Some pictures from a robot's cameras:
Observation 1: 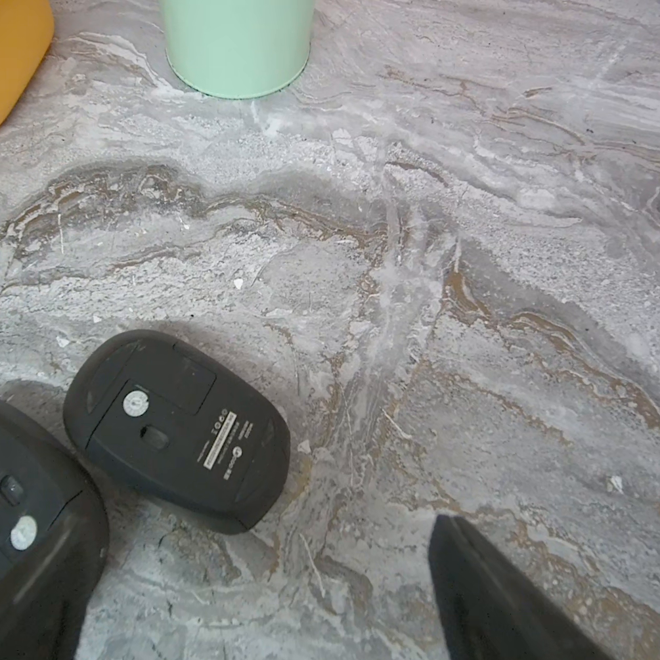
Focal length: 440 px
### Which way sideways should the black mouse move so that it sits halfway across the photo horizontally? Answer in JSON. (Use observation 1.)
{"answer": "right"}

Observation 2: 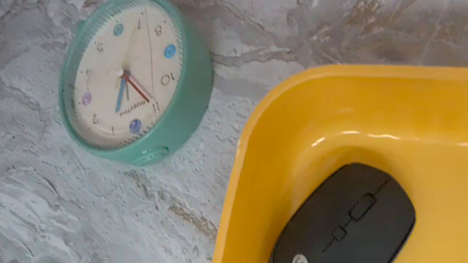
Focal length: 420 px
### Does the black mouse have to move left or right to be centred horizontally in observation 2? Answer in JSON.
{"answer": "left"}

